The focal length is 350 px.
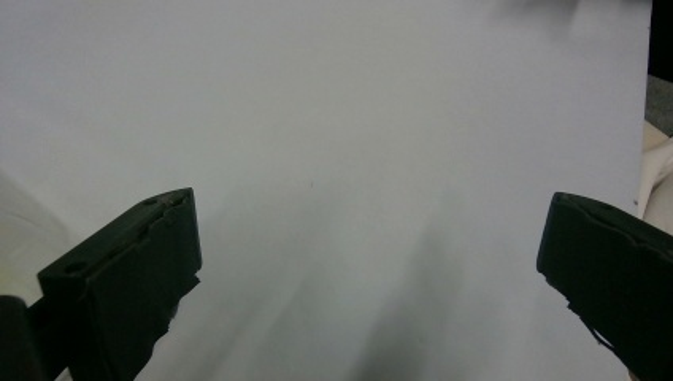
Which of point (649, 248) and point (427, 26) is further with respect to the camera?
point (427, 26)

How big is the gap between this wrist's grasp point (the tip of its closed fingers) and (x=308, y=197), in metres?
0.05

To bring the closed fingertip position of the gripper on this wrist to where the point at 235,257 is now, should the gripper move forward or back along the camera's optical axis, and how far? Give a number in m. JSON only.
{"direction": "forward", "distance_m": 0.029}

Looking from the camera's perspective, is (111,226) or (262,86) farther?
(262,86)

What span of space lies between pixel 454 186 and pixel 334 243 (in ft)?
0.23

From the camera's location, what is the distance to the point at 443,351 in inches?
5.18

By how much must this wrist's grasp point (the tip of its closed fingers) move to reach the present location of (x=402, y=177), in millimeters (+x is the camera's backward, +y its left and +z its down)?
(-61, -24, -14)

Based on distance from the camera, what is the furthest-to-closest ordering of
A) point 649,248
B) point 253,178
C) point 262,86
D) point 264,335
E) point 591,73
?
point 591,73 → point 262,86 → point 253,178 → point 264,335 → point 649,248

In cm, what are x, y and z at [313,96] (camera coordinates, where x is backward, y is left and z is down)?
(-19.9, 1.3, -5.5)

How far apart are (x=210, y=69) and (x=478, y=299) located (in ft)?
0.61

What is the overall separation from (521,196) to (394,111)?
81 millimetres

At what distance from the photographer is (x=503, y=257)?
0.16 metres

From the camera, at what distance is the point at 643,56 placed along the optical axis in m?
0.26

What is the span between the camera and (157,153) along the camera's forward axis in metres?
0.17

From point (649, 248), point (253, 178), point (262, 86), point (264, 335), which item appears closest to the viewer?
point (649, 248)

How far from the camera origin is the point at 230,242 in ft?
0.48

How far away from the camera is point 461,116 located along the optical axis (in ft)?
0.67

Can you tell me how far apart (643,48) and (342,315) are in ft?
1.04

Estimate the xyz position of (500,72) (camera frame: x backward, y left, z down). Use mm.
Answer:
(-231, -111, -80)

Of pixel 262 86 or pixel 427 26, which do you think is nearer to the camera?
pixel 262 86

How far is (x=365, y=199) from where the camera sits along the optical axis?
16.5 cm

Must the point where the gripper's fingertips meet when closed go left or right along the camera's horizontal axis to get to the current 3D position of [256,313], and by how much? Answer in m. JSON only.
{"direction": "left", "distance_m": 0.040}

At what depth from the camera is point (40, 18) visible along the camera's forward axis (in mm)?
210

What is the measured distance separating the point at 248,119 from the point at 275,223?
0.208 ft

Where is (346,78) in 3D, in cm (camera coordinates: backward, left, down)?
(-21.1, -0.6, -6.9)

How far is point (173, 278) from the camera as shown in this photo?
7.6 cm
